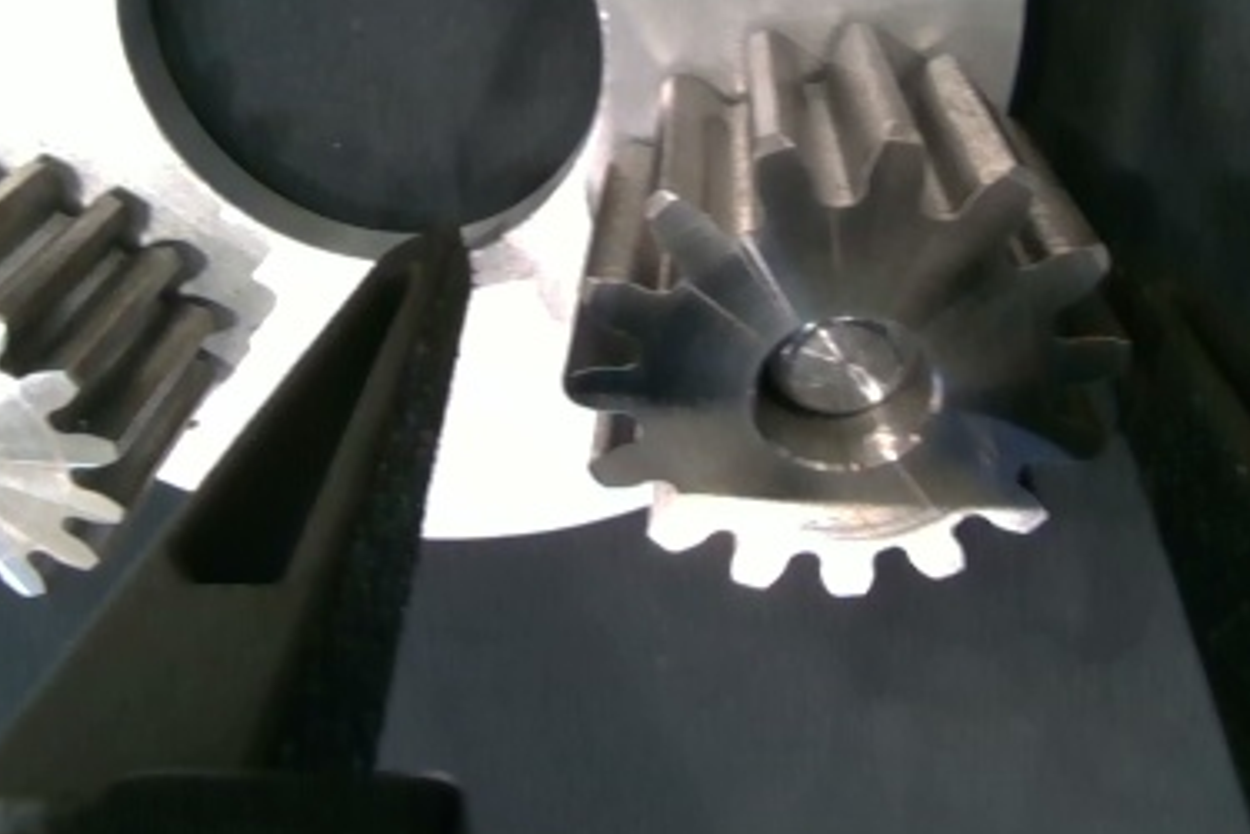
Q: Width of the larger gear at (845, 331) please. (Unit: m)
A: About 0.050 m.
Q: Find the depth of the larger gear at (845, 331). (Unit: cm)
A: Roughly 10.3 cm from the viewpoint.
